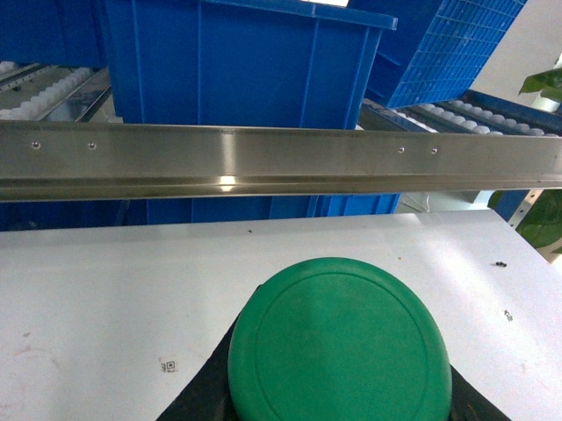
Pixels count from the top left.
What's the 3D distance the spot at pixel (477, 224) to the spot at pixel (433, 304)?
about 10.0 inches
What's the 3D distance the spot at pixel (359, 342) to the spot at pixel (232, 398)?
about 1.0 inches
What's the 3D distance the spot at pixel (431, 17) to the spot at pixel (171, 386)?
about 27.5 inches
